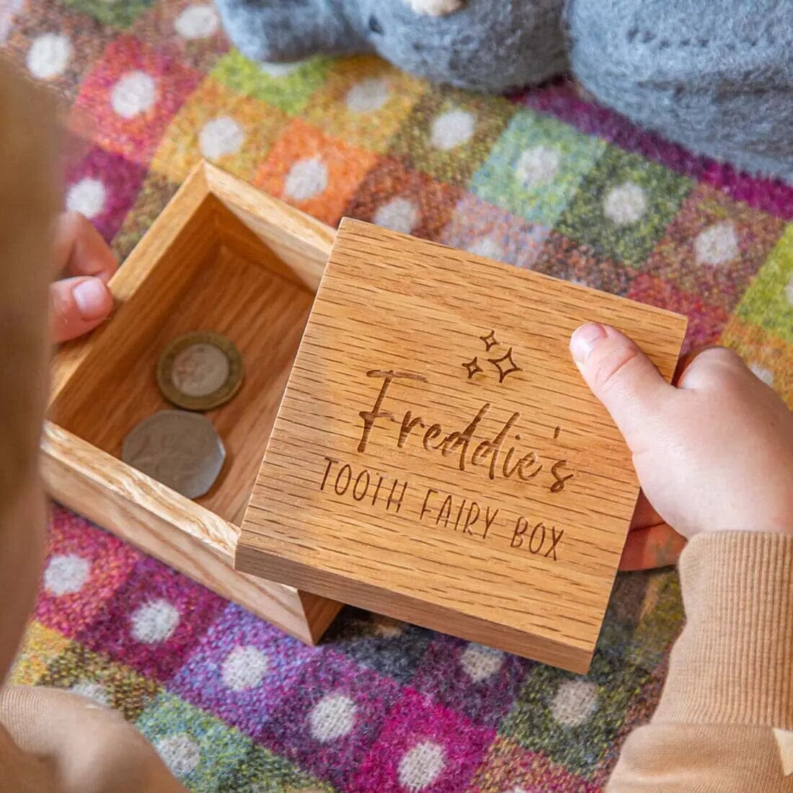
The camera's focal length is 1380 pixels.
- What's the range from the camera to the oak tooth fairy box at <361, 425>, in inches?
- About 12.5 in.
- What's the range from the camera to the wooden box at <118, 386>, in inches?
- About 15.1 in.
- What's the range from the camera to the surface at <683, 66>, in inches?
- About 14.9 in.
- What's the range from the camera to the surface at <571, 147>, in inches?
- About 16.6 in.
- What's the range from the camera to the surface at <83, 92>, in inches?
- About 17.1 in.
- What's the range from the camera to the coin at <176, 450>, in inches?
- About 14.8 in.
